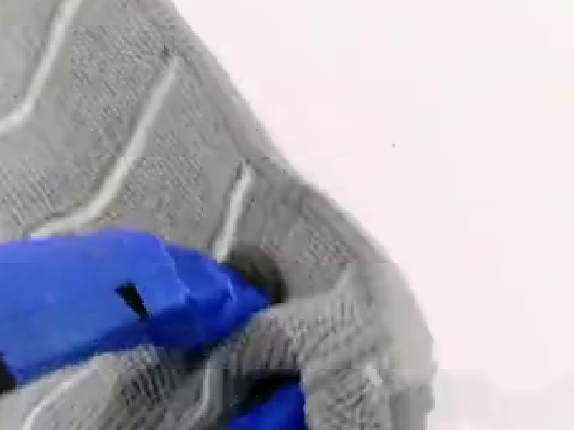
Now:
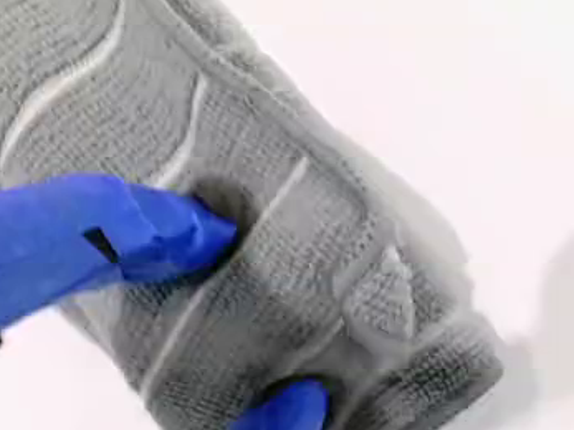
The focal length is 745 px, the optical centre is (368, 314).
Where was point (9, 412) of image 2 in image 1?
out of view
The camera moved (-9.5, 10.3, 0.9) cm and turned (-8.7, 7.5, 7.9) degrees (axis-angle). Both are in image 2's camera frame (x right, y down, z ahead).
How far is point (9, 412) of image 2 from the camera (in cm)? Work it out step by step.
In image 1: out of view, so can't triangulate
Depth by eye ≈ 22.1 cm
